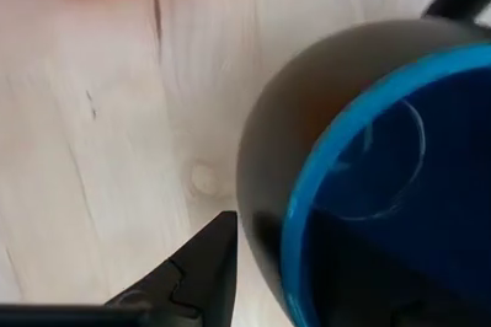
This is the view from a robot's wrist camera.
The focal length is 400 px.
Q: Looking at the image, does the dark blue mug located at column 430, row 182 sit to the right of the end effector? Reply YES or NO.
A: YES
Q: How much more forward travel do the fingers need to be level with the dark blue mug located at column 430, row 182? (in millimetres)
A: The axial distance from the jaws to the dark blue mug located at column 430, row 182 is 52 millimetres.
